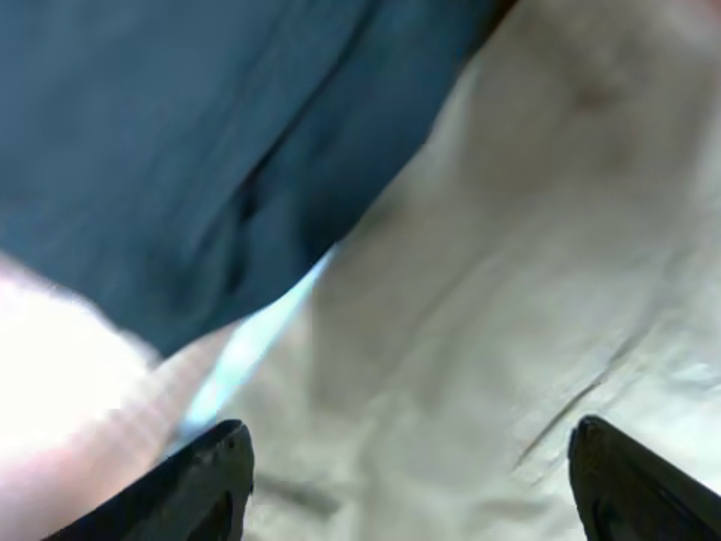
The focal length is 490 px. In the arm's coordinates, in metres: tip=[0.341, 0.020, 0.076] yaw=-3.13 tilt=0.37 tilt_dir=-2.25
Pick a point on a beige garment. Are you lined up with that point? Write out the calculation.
Beige garment: at (613, 262)
Where the gripper would land: (352, 321)
Offset right in the image ≈ 0.105 m
Offset up in the image ≈ 0.020 m
Image right, in the arm's axes = (cos(yaw), sin(yaw)) = (cos(-3.13), sin(-3.13)) = (-1.000, -0.012)
Image up, in the arm's axes = (-sin(yaw), cos(yaw)) = (0.012, -1.000)
Move = offset right * image right + offset up * image up = 0.105 * (-1.000, -0.012) + 0.020 * (0.012, -1.000) = (-0.105, -0.021) m
Goal = tip + move = (0.341, 0.020) + (-0.105, -0.021) = (0.236, -0.001) m
Length of the move = sqrt((-0.105)^2 + (-0.021)^2) = 0.107 m
Lined up (within 0.02 m)? 0.107 >= 0.02, so no
